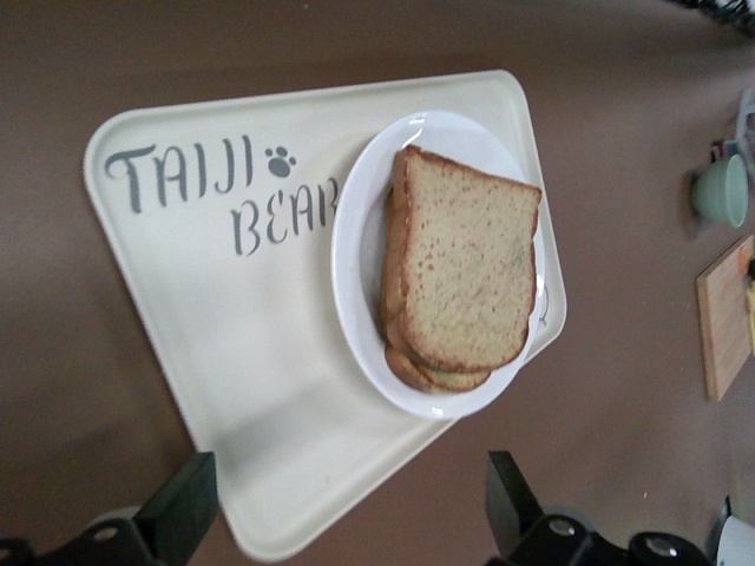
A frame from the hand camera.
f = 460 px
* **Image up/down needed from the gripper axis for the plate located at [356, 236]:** up
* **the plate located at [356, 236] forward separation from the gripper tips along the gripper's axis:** 0.16 m
